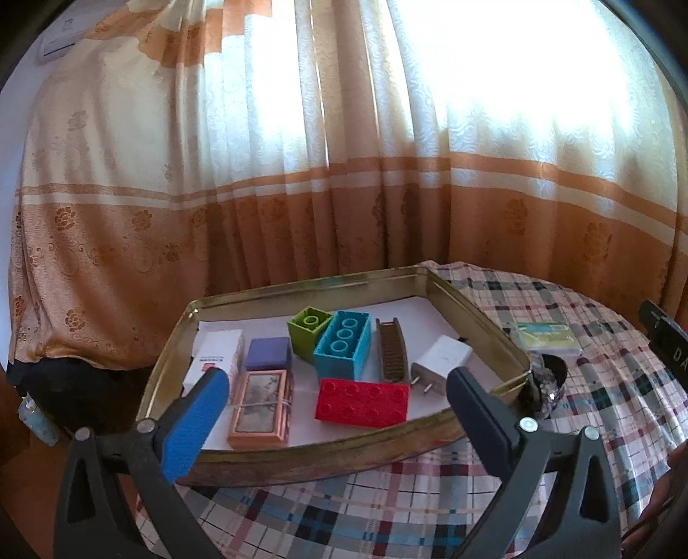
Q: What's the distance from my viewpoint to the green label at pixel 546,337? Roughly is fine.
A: roughly 20 cm
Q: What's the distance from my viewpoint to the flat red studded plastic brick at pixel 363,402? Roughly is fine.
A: roughly 17 cm
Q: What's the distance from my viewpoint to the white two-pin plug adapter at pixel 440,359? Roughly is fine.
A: roughly 20 cm
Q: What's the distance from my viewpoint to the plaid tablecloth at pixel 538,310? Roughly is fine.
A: roughly 27 cm
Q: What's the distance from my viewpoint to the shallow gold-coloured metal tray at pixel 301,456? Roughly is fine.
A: roughly 12 cm
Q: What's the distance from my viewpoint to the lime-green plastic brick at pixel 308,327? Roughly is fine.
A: roughly 23 cm
